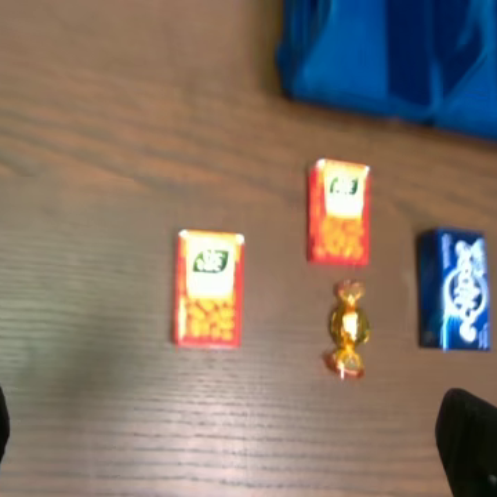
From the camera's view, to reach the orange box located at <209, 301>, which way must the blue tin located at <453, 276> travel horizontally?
left
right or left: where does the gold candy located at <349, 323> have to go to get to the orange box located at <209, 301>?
left
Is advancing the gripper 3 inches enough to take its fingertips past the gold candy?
no
